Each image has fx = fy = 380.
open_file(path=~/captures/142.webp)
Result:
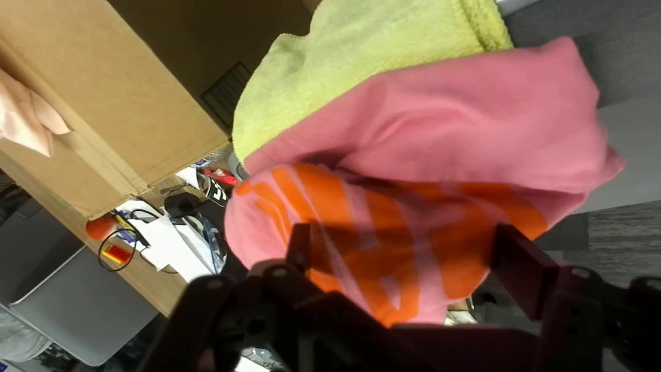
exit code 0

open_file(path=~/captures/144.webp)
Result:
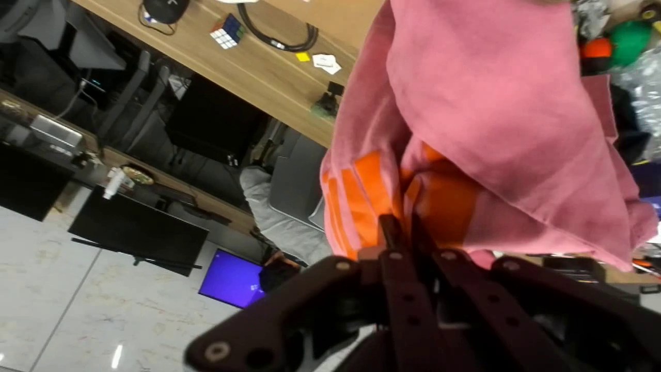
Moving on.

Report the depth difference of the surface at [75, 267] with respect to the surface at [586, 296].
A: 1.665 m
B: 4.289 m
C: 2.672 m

C

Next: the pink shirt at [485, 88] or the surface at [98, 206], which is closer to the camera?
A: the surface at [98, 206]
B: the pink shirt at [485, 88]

B

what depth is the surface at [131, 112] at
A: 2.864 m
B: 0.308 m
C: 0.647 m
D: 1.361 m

A

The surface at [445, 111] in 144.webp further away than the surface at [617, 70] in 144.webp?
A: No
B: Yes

A

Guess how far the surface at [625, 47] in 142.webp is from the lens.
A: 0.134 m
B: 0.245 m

A

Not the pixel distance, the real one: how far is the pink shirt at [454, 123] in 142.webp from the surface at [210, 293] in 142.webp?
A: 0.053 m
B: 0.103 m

B

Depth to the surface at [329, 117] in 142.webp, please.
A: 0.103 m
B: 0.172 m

B

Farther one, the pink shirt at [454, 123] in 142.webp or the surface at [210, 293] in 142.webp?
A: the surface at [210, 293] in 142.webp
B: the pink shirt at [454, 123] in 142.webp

B

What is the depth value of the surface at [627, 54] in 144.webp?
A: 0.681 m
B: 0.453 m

A

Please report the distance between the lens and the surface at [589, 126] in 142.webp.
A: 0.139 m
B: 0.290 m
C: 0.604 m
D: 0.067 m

A

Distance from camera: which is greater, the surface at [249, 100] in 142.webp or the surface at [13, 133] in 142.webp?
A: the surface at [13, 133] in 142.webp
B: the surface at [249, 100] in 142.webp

A

